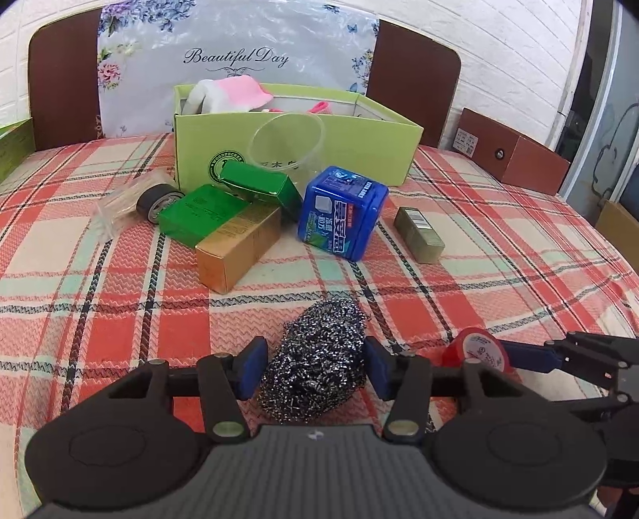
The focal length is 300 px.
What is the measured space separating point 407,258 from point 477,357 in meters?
0.12

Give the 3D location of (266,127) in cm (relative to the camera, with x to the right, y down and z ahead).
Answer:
(-4.4, -12.8, 24.2)

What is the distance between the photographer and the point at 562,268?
1.029 feet

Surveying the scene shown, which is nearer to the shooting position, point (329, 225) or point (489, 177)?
point (329, 225)

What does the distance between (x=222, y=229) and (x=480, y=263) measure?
25.1cm

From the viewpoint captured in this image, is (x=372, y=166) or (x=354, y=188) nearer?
(x=354, y=188)

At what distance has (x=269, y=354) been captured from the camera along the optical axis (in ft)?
0.53

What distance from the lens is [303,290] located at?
204 mm

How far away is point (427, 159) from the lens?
1.572ft

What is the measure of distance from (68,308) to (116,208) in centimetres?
10.9

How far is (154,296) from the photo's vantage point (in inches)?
7.01

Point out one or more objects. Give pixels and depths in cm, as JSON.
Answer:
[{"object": "steel scourer", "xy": [316, 365], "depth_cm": 12.2}]

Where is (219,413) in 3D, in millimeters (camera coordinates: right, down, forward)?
(-24, 36, 65)

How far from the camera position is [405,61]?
443 millimetres

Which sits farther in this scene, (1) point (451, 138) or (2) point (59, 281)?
(1) point (451, 138)

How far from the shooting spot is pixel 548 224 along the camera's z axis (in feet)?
1.42

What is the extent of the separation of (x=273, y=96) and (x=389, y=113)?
0.16 meters

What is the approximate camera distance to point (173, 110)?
15.90 inches
